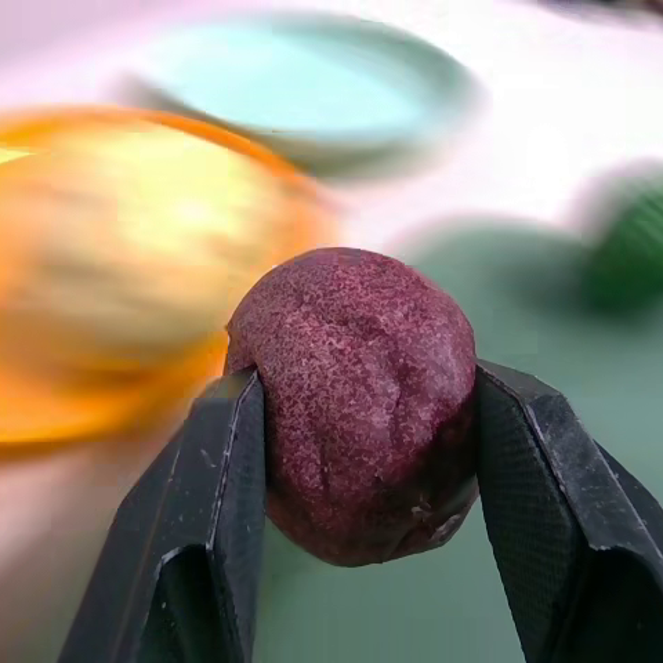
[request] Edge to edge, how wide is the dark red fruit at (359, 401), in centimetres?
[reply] Something like 3.8 centimetres.
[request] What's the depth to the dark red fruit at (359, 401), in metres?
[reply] The dark red fruit at (359, 401) sits about 0.089 metres away.
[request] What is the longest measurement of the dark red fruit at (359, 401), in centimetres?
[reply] It measures roughly 6.0 centimetres.
